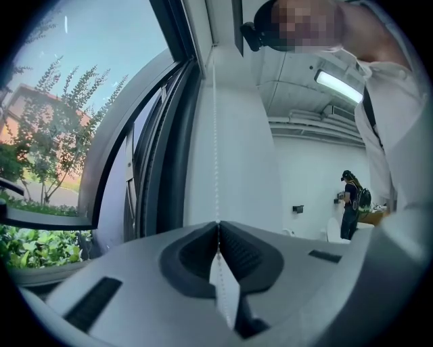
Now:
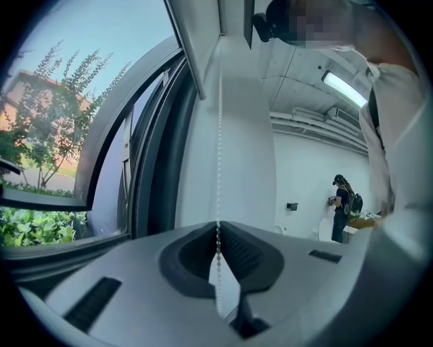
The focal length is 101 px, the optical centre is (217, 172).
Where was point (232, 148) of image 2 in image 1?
[235, 160]
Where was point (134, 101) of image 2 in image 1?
[134, 118]
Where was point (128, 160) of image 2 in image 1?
[132, 179]
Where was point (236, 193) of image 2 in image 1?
[242, 205]
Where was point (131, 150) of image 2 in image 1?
[134, 168]
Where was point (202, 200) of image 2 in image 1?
[209, 215]
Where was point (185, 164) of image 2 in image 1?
[190, 179]
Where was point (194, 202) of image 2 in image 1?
[201, 216]
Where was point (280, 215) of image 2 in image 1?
[287, 219]
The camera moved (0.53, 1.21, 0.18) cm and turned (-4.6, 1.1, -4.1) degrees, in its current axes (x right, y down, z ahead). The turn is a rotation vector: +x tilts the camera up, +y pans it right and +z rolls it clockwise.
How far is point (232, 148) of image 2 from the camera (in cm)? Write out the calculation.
Same point in image 1: (235, 160)
Lens distortion: small
With the camera's turn undone = (235, 160) rotated by (4.6, -1.1, 4.1) degrees = (234, 153)
Disparity in y = 153 - 148 = 5 px, too small to triangulate
Depth by eye: about 24.1 cm
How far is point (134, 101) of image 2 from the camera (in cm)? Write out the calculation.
Same point in image 1: (134, 118)
Lens distortion: too large to triangulate
Depth by eye: about 23.1 cm
